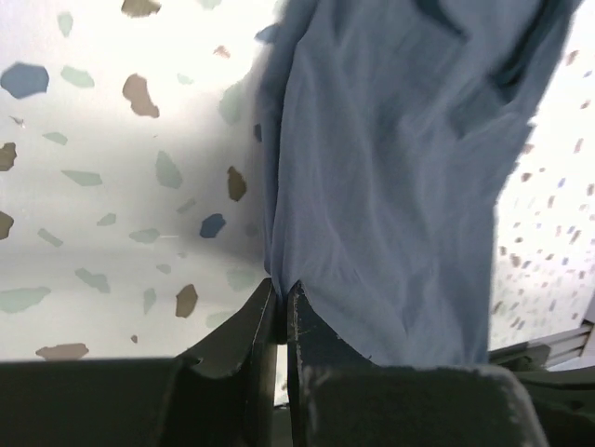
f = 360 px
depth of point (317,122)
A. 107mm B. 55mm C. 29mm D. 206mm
D

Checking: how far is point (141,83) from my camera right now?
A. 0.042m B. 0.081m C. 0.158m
C

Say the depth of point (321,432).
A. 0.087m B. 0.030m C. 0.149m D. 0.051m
B

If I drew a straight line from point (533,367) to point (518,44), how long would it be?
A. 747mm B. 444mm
B

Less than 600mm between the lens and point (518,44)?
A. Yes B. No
A

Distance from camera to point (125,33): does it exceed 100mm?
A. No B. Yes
B

